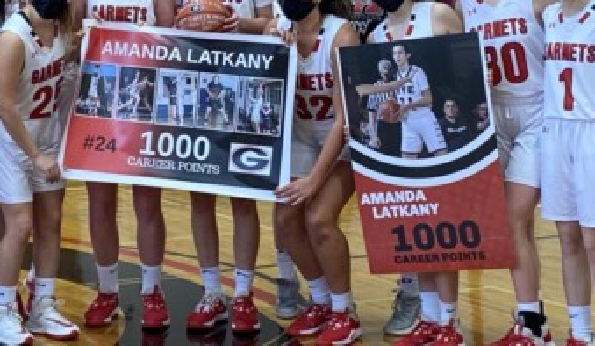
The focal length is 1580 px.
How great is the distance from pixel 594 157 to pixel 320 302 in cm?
149

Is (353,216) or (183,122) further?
(353,216)

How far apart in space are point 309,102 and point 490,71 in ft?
2.55

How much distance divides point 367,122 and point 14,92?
1385 millimetres

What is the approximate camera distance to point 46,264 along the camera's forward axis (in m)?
6.41

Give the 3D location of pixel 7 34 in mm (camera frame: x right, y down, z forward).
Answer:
(-1125, -538, 6063)

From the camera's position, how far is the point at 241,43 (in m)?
6.39

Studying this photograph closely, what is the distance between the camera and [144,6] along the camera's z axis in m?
6.54

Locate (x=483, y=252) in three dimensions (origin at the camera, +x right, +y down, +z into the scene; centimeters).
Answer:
(70, 29, 598)

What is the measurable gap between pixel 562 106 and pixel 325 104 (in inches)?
41.4

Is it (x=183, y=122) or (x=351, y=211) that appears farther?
(x=351, y=211)

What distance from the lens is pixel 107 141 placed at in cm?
641

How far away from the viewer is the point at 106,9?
21.5ft

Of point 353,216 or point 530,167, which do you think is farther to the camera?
point 353,216

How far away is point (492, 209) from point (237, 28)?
1367 mm

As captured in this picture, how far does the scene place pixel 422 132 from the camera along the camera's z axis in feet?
19.9

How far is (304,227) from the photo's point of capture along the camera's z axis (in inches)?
257

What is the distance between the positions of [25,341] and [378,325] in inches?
60.4

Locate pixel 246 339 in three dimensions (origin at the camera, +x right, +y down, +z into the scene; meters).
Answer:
(-0.21, 0.68, 6.49)

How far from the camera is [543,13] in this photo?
5.96 m

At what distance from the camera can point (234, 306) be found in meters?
6.65
